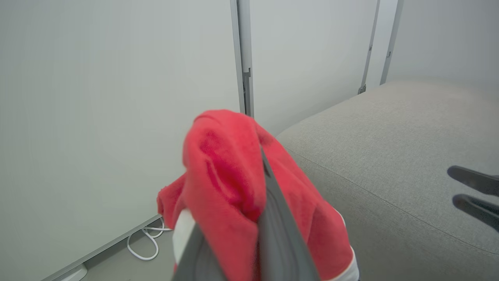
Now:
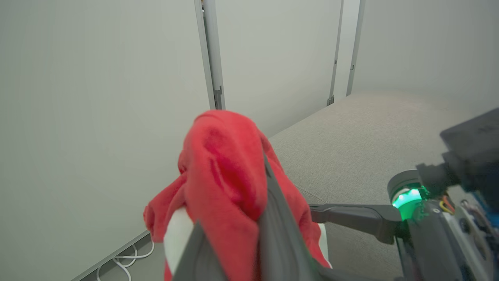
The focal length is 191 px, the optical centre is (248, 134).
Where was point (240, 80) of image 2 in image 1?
[269, 63]
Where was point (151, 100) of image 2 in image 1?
[183, 78]
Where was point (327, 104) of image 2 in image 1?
[358, 92]
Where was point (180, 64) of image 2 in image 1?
[212, 43]
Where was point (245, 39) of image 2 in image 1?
[276, 19]
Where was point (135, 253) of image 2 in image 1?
[162, 226]
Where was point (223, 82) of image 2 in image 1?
[252, 65]
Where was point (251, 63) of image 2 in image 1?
[281, 45]
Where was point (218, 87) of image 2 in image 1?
[247, 69]
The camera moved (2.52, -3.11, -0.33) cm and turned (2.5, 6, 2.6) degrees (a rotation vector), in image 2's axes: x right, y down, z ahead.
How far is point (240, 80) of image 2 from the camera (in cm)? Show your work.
Match in image 1: (269, 63)
Lens distortion: small
Corrected for the turn = (269, 63) rotated by (-2.5, -6, -2.6) degrees = (246, 72)
Disparity in y = 72 − 80 = -8 px, too small to triangulate
Depth by eye ≈ 78.9 cm
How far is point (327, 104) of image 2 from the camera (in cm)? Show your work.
Match in image 1: (358, 92)
Lens distortion: small
Corrected for the turn = (358, 92) rotated by (-2.5, -6, -2.6) degrees = (330, 98)
Disparity in y = 98 − 104 = -6 px, too small to triangulate
Depth by eye ≈ 148.5 cm
